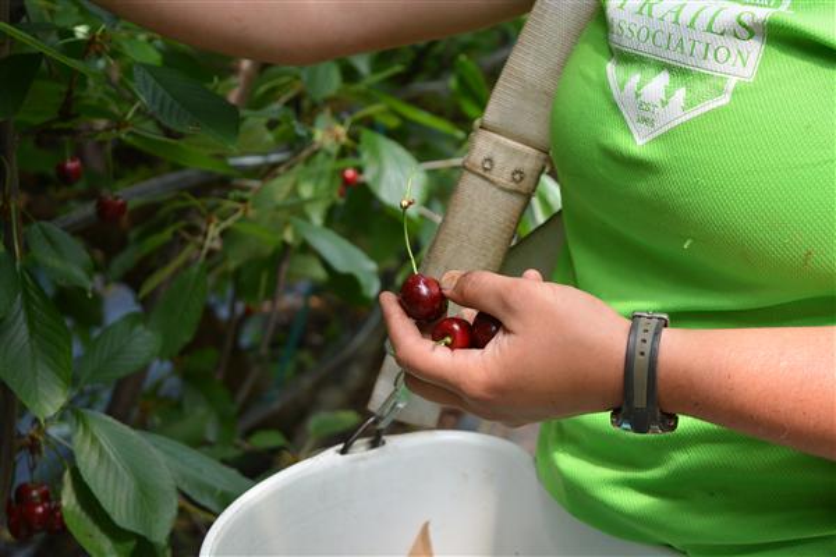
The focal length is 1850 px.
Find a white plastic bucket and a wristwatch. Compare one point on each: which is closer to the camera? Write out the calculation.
White plastic bucket: pixel (406, 499), depth ≈ 118.7 cm
Wristwatch: pixel (643, 379), depth ≈ 94.7 cm
Compare the depths: 94.7 < 118.7
Closer to the camera: wristwatch
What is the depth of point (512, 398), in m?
0.98
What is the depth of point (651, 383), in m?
0.95
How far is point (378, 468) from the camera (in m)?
1.17
